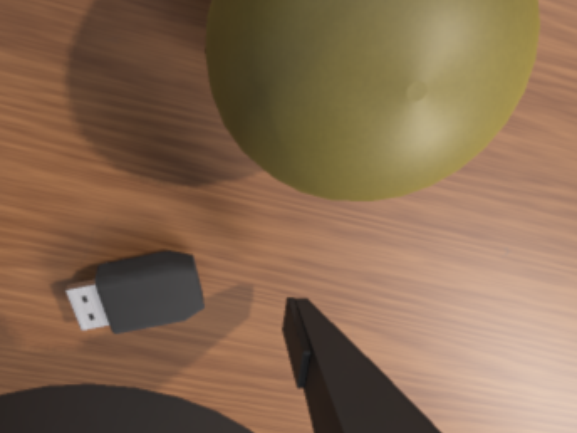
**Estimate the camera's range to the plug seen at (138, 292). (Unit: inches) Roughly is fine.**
6 inches

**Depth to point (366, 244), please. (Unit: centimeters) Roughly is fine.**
17 centimeters

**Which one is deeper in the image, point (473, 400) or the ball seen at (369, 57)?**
point (473, 400)

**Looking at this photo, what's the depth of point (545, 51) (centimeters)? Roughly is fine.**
15 centimeters

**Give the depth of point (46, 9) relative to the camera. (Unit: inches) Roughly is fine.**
5 inches

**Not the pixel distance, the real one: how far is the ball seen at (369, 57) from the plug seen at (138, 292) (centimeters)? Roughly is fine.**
9 centimeters

